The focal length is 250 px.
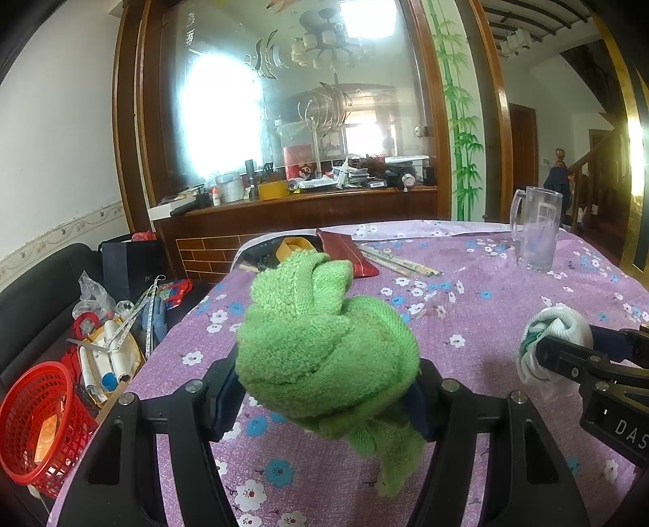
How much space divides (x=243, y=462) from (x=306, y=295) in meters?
0.157

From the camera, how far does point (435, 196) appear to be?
719mm

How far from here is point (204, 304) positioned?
1.170 ft

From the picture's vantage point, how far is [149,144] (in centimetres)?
85.8

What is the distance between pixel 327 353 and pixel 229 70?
122.3 cm

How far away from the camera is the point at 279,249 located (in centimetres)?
40.6

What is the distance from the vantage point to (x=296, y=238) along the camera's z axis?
42.4 centimetres

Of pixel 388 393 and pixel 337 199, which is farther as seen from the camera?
pixel 337 199

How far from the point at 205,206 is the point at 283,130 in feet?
1.433

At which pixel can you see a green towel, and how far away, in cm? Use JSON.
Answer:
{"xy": [325, 345], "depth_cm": 7.3}

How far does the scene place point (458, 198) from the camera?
84.4cm

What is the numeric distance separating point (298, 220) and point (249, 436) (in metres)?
0.700

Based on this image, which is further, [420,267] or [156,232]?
[156,232]

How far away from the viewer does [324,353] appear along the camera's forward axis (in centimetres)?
7.2

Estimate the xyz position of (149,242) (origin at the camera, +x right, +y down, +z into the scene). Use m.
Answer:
(-0.784, -0.129, 0.930)

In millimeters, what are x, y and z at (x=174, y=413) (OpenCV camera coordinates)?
(-44, 42, 55)

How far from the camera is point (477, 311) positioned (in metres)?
0.274

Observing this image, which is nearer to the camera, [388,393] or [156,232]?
[388,393]
